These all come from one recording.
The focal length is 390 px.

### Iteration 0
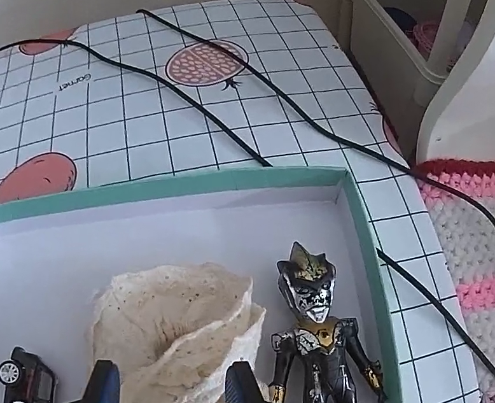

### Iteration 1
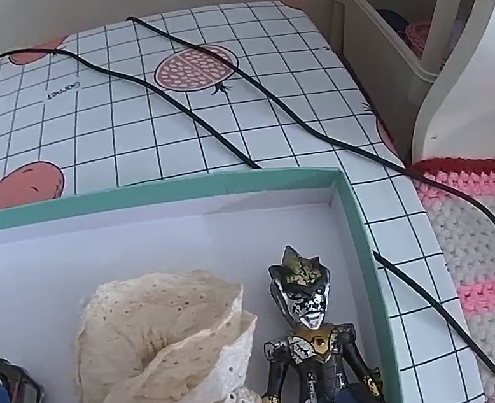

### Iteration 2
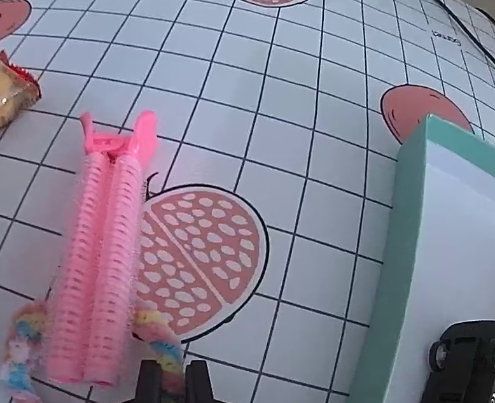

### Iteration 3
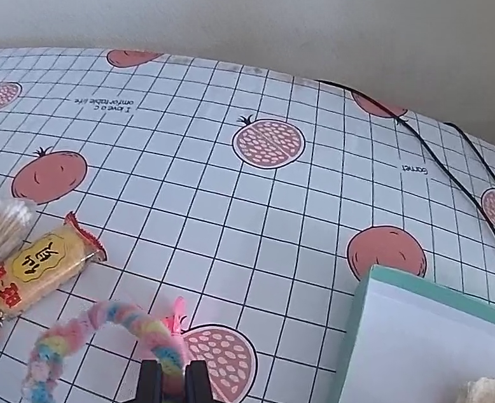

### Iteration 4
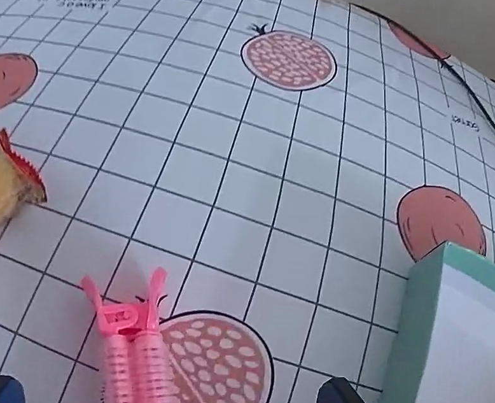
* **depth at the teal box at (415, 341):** 14.6 cm.
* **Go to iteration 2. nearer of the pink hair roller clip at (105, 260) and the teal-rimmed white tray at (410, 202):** The pink hair roller clip.
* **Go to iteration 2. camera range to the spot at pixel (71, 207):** 15.1 cm.
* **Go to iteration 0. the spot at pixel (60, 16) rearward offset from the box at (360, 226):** 20.2 cm.
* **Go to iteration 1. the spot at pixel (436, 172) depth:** 24.6 cm.
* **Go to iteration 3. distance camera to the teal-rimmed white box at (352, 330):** 23.0 cm.
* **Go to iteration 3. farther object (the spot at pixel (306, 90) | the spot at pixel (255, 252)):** The spot at pixel (306, 90).
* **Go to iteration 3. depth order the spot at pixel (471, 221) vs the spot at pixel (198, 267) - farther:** The spot at pixel (471, 221).
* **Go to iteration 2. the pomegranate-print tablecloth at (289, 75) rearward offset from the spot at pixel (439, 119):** 3.9 cm.
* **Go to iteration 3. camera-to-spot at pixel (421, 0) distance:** 38.5 cm.
